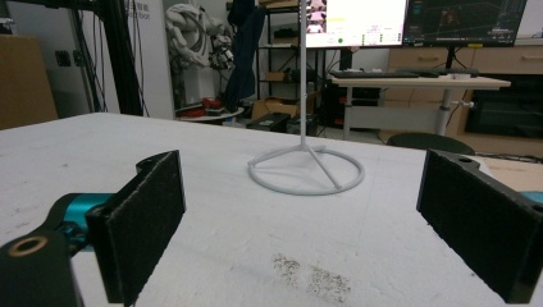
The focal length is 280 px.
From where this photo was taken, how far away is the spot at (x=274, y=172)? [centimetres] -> That's 33.1 centimetres.
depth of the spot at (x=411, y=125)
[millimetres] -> The spot at (x=411, y=125) sits about 1824 millimetres away.
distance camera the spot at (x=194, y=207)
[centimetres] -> It's roughly 25.7 centimetres from the lens.
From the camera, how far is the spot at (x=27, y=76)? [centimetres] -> About 138.4 centimetres.
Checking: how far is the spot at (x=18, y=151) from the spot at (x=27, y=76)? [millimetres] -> Roughly 1343 millimetres in a straight line.
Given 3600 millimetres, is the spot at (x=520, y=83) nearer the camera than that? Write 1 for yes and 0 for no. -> 1
